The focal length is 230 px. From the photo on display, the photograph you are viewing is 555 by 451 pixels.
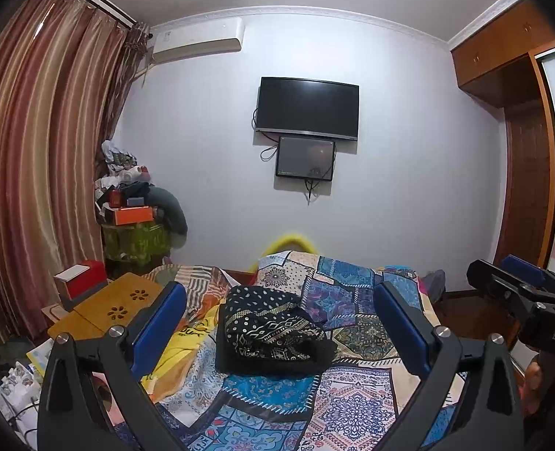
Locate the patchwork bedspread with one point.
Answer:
(356, 409)

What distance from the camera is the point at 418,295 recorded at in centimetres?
82.8

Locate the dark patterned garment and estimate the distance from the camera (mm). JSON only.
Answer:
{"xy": [274, 332], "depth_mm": 444}

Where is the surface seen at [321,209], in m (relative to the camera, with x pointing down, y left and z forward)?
(-0.117, -0.318, 1.619)

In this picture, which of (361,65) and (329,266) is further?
(361,65)

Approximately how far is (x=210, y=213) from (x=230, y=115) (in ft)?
2.528

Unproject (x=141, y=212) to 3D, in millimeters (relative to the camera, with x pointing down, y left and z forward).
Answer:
(-81, 893, 1277)

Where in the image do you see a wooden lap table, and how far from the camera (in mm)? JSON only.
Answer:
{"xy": [107, 313], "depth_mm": 563}

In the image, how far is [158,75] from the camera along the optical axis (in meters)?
1.481

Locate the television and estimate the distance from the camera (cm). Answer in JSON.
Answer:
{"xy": [307, 108], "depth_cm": 141.9}

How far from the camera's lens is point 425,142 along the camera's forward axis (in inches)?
56.42

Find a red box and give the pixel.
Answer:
(83, 278)

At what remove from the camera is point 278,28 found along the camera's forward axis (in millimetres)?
1331

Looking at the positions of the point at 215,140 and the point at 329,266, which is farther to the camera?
the point at 215,140

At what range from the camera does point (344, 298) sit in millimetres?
776

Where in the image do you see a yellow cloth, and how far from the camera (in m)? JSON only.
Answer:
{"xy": [191, 339], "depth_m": 0.479}

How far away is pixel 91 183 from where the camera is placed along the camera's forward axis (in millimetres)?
1226

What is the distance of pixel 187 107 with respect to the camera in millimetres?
1531

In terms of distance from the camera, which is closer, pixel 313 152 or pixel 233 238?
pixel 313 152

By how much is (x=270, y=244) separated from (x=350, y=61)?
1.603 meters

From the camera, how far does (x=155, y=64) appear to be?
4.788ft

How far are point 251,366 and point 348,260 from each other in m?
1.383

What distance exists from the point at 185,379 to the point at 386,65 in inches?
85.94
